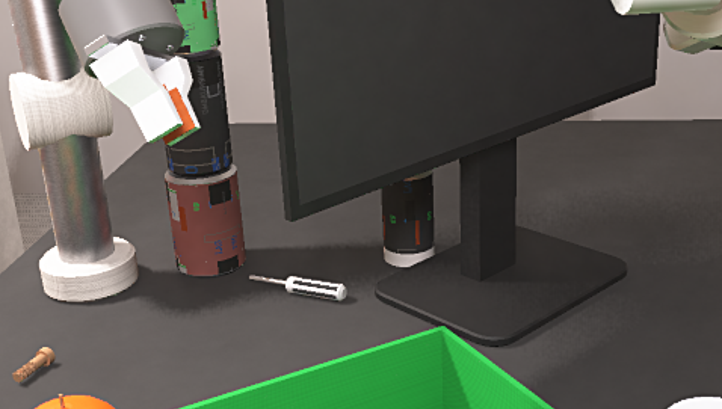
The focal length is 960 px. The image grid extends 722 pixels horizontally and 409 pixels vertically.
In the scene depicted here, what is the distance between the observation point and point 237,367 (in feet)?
2.726

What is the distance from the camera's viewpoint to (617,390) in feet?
2.514

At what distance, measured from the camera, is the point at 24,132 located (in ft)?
2.995

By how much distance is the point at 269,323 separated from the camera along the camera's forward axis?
0.902 metres

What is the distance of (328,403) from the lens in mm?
692

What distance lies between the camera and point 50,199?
0.950 meters

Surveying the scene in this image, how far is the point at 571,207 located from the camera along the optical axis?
1133mm

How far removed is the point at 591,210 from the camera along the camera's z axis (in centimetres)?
112.1

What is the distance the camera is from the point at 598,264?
96.1cm

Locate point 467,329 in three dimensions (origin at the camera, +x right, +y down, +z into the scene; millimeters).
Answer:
(95, 112, 851)
